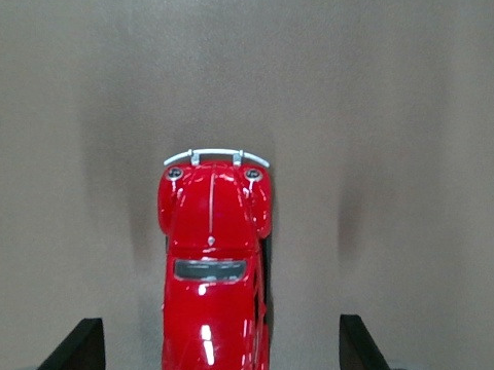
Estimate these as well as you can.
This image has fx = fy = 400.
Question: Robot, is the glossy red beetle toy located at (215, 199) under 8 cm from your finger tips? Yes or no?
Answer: Yes.

